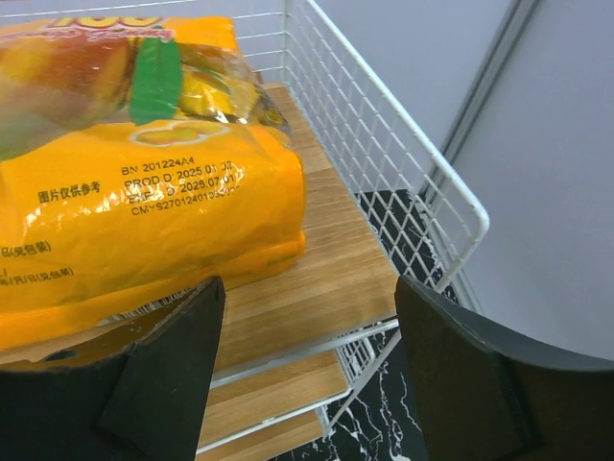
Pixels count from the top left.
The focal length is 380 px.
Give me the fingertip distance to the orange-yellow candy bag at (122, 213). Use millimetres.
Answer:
71 mm.
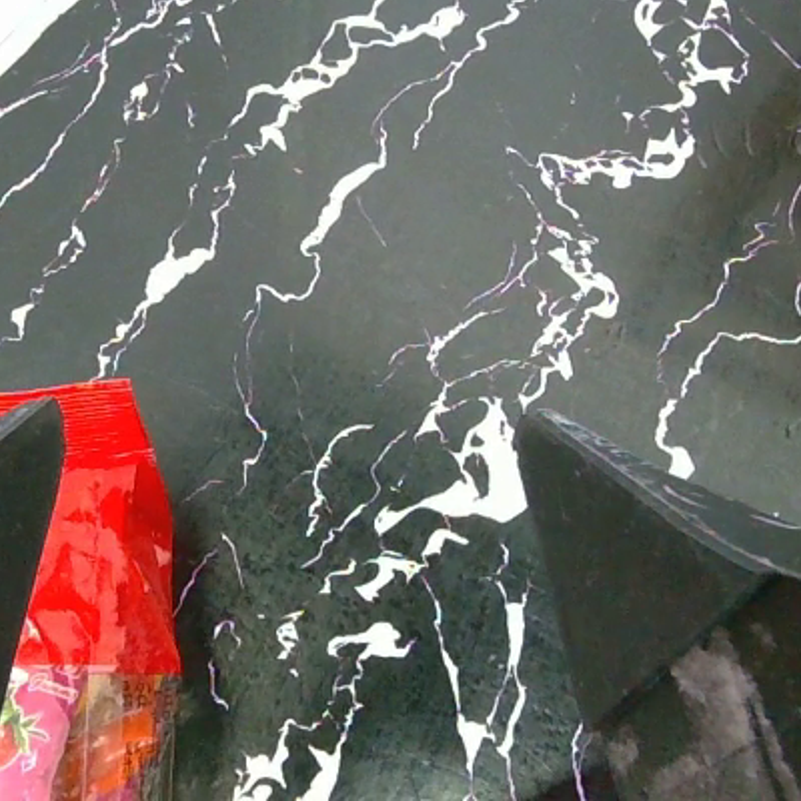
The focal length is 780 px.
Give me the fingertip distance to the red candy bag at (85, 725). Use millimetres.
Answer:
74 mm.
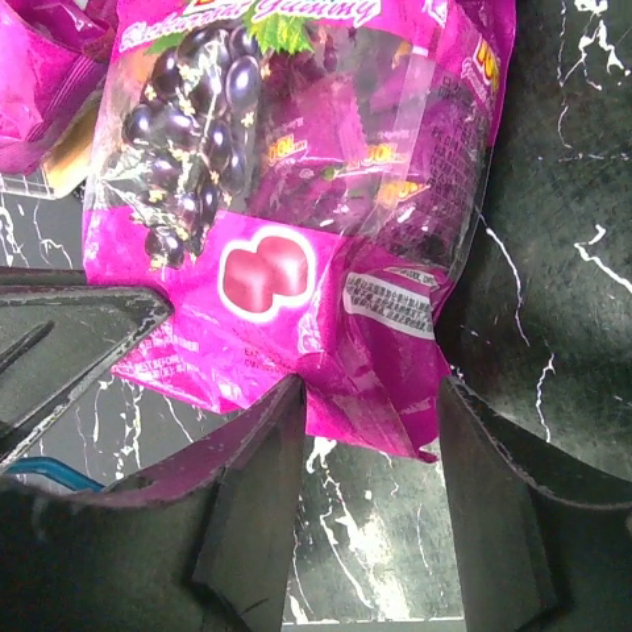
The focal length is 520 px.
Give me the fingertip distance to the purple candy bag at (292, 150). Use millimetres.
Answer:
68 mm.
